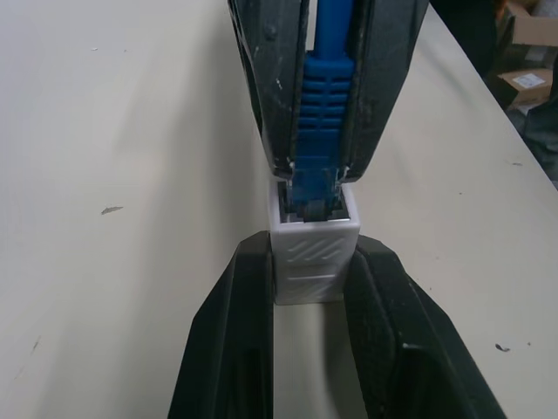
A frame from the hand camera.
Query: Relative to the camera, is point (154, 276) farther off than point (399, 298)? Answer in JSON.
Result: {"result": true}
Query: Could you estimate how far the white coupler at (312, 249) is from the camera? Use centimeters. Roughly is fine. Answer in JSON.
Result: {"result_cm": 8}
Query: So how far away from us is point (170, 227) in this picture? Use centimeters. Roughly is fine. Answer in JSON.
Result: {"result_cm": 12}
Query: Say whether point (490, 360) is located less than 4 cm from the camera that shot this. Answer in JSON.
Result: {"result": false}
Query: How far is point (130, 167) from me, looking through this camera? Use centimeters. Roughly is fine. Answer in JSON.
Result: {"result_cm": 13}
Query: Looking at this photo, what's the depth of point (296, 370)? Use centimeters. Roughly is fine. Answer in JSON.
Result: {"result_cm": 9}
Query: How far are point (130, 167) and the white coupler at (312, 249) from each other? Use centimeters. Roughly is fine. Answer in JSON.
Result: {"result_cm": 9}
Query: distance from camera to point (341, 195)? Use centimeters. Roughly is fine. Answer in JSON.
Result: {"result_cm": 8}
